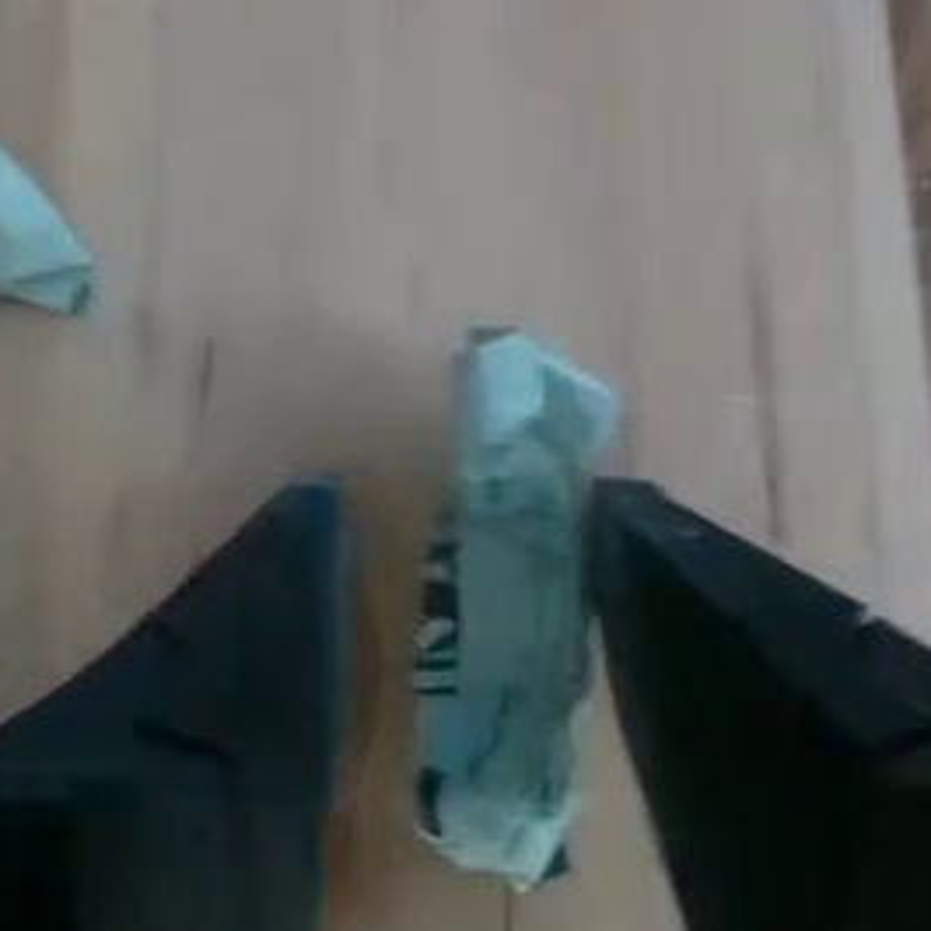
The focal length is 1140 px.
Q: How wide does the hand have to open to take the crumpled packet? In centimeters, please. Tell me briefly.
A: I'd estimate 1.3 cm.
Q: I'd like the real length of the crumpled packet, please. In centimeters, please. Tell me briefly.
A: I make the crumpled packet about 4.0 cm.
